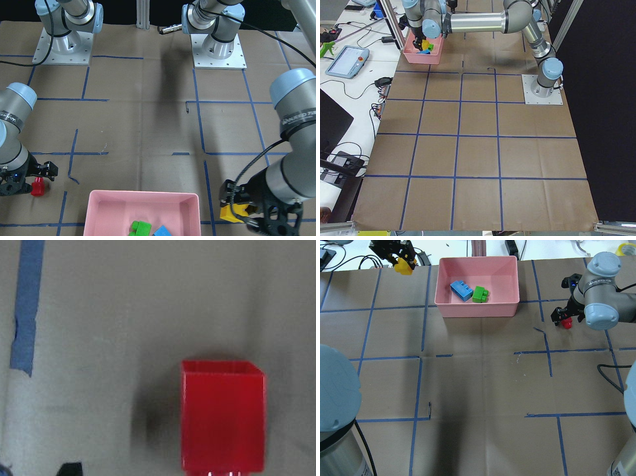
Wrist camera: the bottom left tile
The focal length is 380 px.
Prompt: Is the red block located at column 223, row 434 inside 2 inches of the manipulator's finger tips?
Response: Yes.

